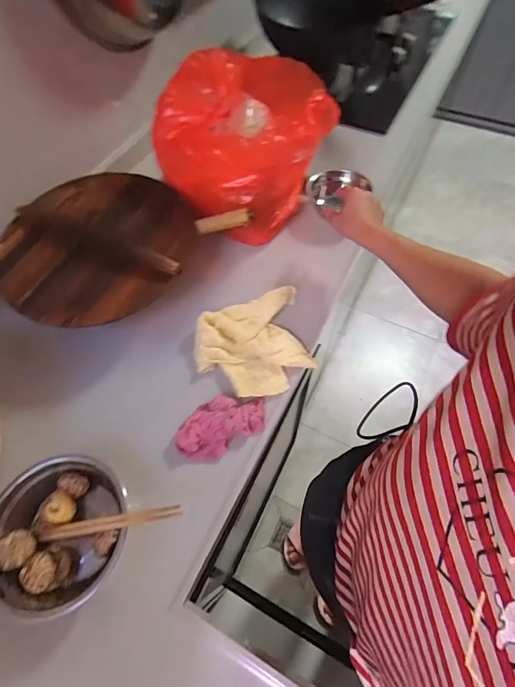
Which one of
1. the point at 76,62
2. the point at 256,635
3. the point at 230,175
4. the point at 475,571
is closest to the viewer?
the point at 475,571

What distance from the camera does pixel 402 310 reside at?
1576 mm

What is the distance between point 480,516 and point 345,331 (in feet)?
4.407

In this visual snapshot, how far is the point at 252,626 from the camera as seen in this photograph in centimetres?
96.2

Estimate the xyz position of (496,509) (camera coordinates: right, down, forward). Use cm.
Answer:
(13.8, 9.5, 20.5)

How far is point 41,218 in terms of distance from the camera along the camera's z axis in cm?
60.8

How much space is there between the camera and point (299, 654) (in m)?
0.941

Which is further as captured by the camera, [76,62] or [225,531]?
[76,62]

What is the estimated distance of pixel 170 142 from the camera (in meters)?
0.608

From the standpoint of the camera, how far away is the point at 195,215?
62.8 cm

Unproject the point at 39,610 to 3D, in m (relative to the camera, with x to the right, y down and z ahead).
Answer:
(-0.242, 0.297, 0.396)

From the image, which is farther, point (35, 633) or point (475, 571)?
point (35, 633)

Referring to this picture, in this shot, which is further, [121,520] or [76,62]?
[76,62]

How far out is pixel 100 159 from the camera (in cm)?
76.5

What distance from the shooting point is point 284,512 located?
47.53 inches

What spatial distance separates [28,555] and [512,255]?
205.1 centimetres

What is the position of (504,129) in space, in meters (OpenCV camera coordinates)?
(1.390, -1.207, 2.006)

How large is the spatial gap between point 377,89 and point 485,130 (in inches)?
39.88

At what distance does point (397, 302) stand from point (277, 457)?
2.899 ft

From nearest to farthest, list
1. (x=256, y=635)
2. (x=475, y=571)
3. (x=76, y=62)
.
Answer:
(x=475, y=571)
(x=76, y=62)
(x=256, y=635)

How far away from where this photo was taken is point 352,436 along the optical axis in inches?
52.36

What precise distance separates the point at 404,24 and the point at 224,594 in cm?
173.8

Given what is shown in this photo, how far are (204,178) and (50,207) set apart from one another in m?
0.276
